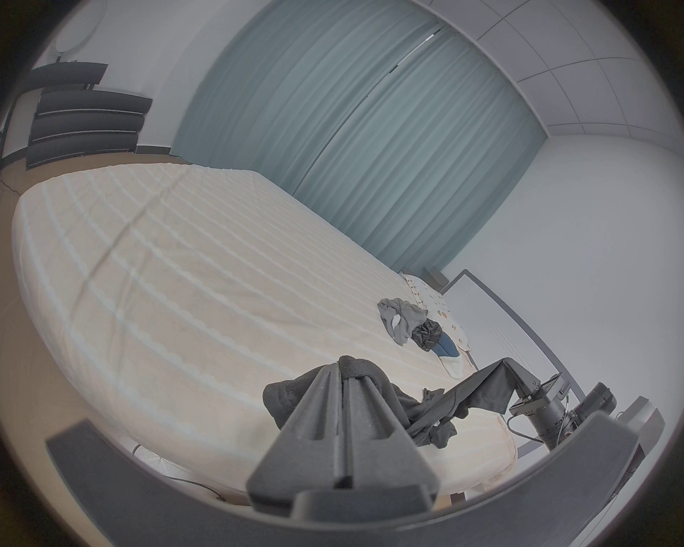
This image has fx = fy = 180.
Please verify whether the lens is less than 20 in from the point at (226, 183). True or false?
False.

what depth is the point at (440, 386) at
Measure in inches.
23.2 in.

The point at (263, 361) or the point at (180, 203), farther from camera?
The point at (180, 203), I'd say.

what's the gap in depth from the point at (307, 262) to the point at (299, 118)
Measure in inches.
It's 23.8 in deeper.

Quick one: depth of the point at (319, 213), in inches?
Looks like 65.0 in.

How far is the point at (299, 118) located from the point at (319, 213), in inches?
Approximately 34.6 in.

